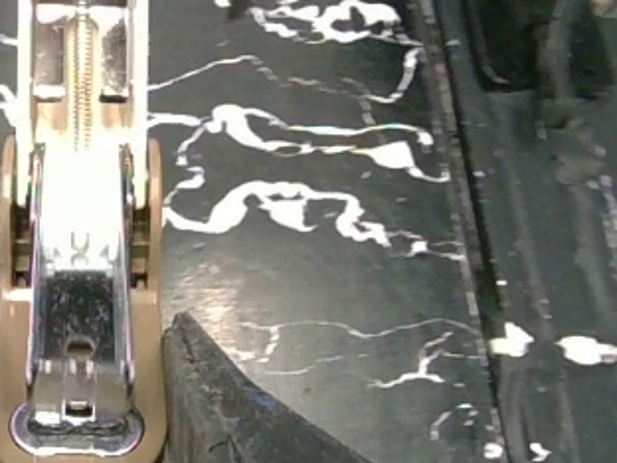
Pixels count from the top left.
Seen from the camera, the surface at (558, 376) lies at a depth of 40 cm.
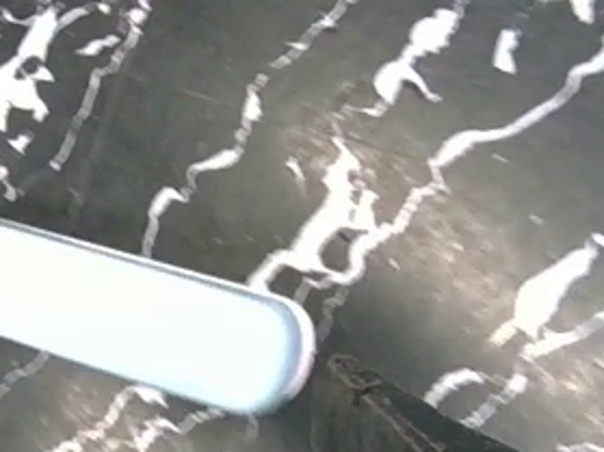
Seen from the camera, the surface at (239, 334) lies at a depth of 22 cm.
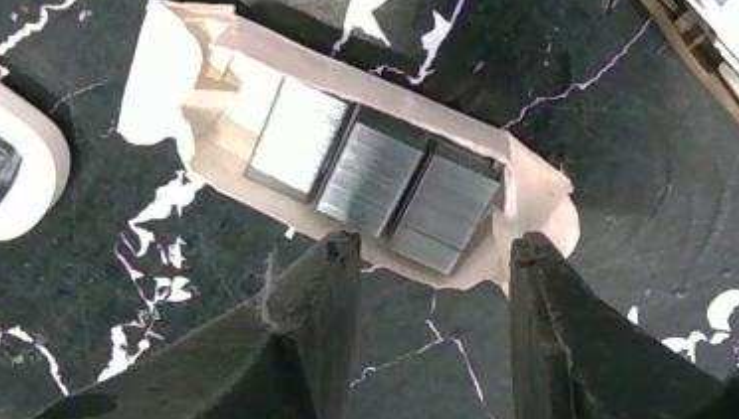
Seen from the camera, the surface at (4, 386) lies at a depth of 21 cm.
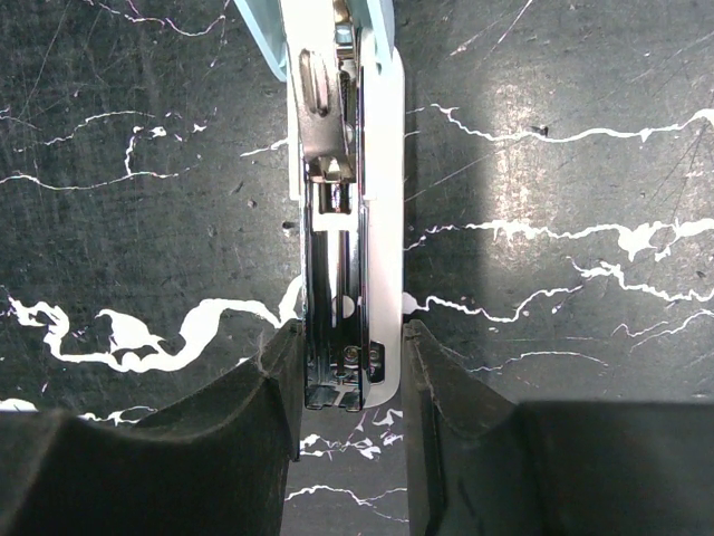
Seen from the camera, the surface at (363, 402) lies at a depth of 13 cm.
